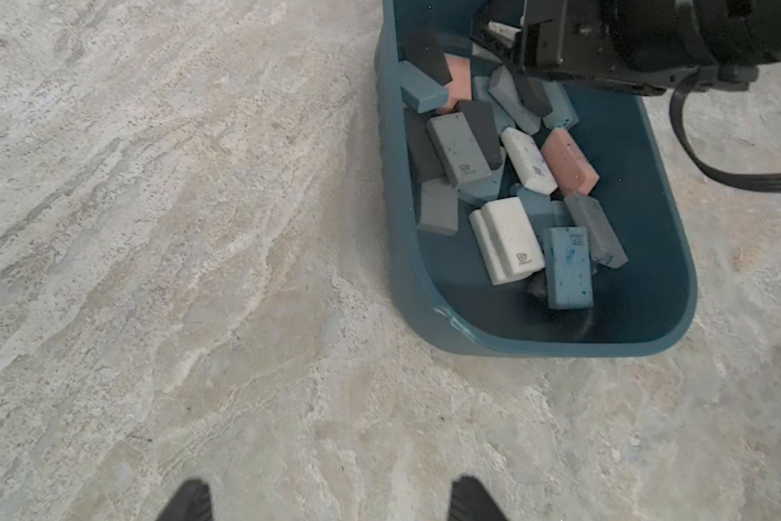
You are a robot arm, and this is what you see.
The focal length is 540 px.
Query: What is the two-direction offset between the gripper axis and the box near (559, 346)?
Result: Right: 10.5 centimeters; down: 8.5 centimeters.
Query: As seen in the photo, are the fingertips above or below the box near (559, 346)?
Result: Below.
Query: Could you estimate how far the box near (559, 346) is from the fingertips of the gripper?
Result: Around 18.8 centimeters.
